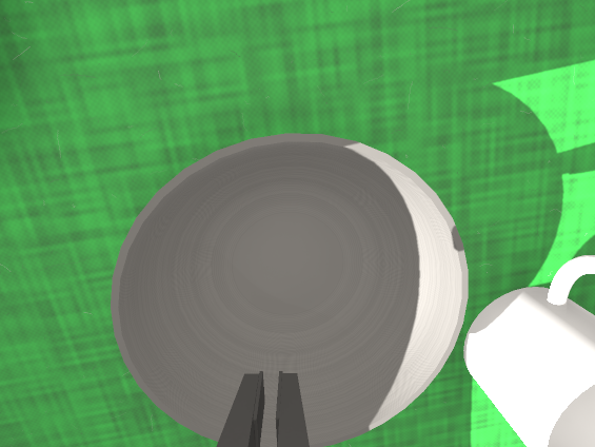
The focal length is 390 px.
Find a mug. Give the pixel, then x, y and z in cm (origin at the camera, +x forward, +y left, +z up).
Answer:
[557, 363], at (19.2, -12.9, -6.9)

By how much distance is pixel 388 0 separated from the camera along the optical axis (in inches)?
7.46

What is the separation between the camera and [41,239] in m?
0.207

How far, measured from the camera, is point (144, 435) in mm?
252

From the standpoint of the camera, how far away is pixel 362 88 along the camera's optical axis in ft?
0.658

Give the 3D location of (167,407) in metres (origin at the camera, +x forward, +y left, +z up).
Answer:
(0.178, 0.059, -0.084)

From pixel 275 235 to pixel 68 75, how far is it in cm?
12.4

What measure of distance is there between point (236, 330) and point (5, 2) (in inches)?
7.38

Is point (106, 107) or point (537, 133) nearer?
point (106, 107)

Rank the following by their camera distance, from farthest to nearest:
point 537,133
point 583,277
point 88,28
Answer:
point 583,277
point 537,133
point 88,28

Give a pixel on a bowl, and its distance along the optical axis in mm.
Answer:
(291, 286), 226 mm

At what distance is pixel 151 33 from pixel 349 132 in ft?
0.342

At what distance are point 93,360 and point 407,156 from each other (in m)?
0.215

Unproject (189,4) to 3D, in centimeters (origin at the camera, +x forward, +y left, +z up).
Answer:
(18.2, 4.9, 9.9)

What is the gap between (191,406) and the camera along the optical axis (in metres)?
0.189

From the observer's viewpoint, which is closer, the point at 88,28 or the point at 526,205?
the point at 88,28

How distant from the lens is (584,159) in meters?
0.225

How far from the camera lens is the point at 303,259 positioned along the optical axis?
0.222 metres

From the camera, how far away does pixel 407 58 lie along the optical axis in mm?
198
